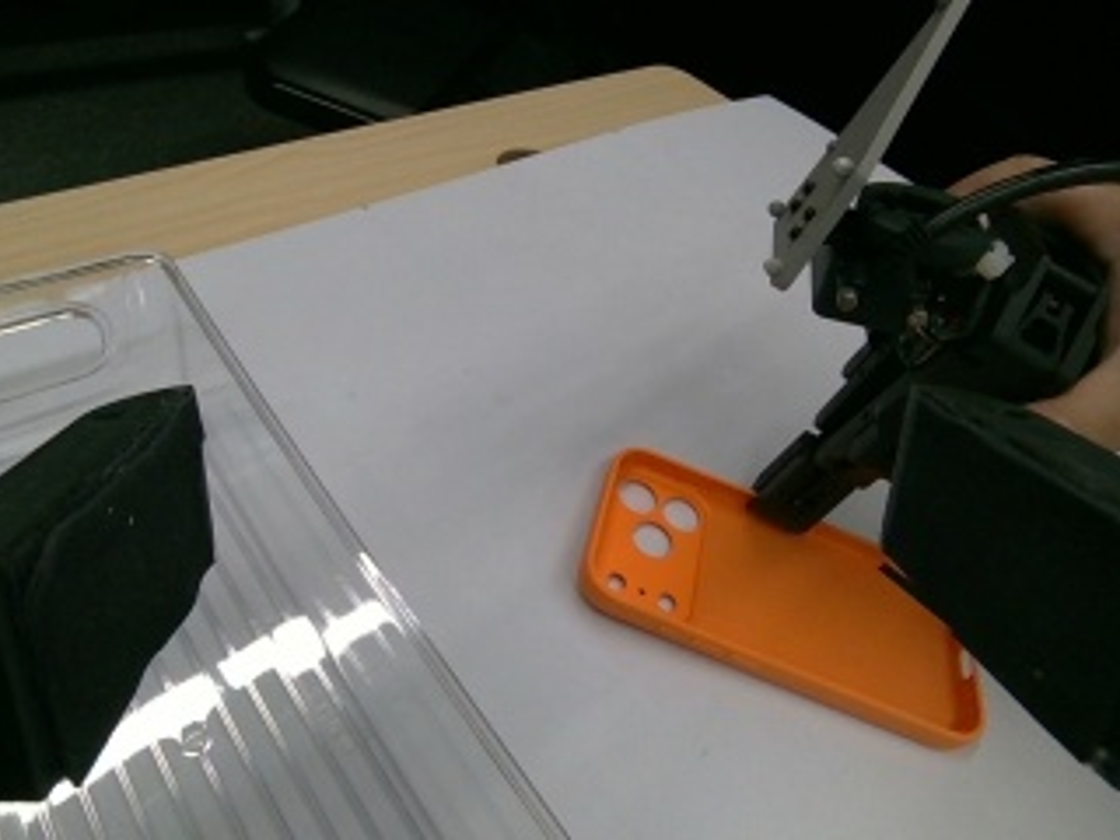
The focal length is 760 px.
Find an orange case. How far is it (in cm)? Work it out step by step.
Pixel: (771, 600)
Edges: (598, 520), (974, 673)
Size in the image = sqrt((974 - 598)^2 + (673 - 520)^2) = 406 px
Real size ≈ 15.4 cm
Depth = focal length * real size / size in the image = 760 * 15.4 / 406 = 28.8 cm
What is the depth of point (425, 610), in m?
0.263
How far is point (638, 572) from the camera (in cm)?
28.9
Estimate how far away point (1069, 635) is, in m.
0.069
